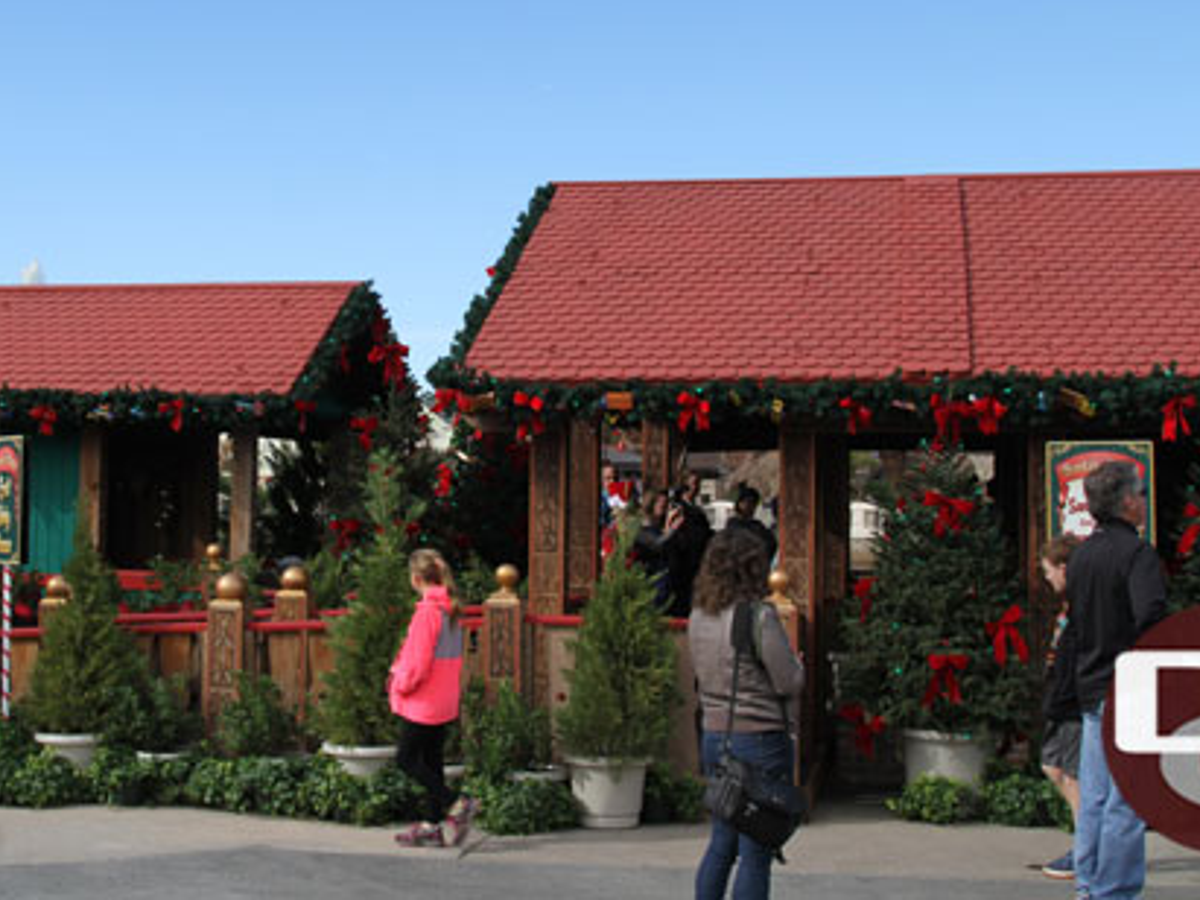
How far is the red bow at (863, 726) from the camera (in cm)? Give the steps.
Edges: (840, 715), (883, 737)
Physical size ≈ 28.5 cm
Size in pixels = √((883 − 840)² + (737 − 715)²) = 48 px
Focal length ≈ 1770 px
Distance = focal length × physical size / size in pixels = 1770 × 28.5 / 48 = 1050.9 cm
